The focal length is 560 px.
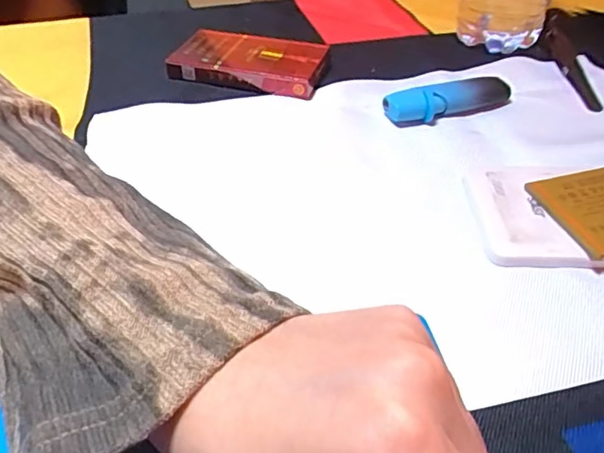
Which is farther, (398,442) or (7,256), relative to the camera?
(7,256)

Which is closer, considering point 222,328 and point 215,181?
point 222,328

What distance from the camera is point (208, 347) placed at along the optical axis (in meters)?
0.164

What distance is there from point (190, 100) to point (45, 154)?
141mm

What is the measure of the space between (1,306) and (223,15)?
0.346 meters

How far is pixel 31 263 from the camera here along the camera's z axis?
0.195m

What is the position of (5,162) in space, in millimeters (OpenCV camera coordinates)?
(-117, -25, 224)

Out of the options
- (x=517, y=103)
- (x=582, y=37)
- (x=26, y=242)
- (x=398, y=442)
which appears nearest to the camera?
(x=398, y=442)

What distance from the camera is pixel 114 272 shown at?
0.185m

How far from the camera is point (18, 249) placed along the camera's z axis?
0.199 m

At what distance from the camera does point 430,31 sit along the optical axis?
45.0cm

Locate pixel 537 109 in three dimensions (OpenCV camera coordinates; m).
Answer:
(0.149, -0.074, 0.357)

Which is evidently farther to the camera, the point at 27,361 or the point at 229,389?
the point at 27,361

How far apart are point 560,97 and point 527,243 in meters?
0.164

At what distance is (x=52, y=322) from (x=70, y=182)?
56 millimetres

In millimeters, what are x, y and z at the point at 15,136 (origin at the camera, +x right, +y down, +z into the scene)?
(-120, -37, 235)

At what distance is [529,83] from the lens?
0.384 meters

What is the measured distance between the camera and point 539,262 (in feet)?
0.829

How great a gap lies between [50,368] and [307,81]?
0.782ft

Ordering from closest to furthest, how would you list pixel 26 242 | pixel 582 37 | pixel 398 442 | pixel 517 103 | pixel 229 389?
pixel 398 442, pixel 229 389, pixel 26 242, pixel 517 103, pixel 582 37

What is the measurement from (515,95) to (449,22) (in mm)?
102

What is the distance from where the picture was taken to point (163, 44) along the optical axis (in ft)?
1.341

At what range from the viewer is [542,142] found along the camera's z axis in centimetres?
32.4
